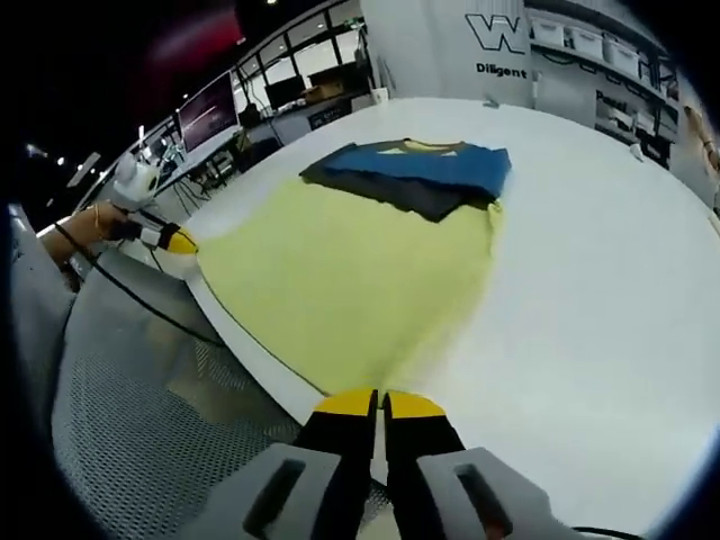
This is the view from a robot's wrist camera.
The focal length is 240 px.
> If I'm looking through this camera, how far away is the spot at (x=394, y=260) in cm?
22.0
> What distance is the spot at (x=470, y=406) from the camera at in cm?
12.8
> depth from camera for the spot at (x=342, y=165)
(in cm)
37.3
